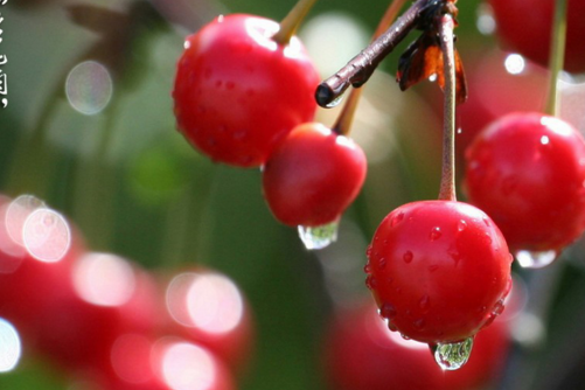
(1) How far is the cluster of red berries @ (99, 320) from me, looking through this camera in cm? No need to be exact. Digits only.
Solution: 20
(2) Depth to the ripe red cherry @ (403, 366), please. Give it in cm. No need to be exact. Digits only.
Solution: 21
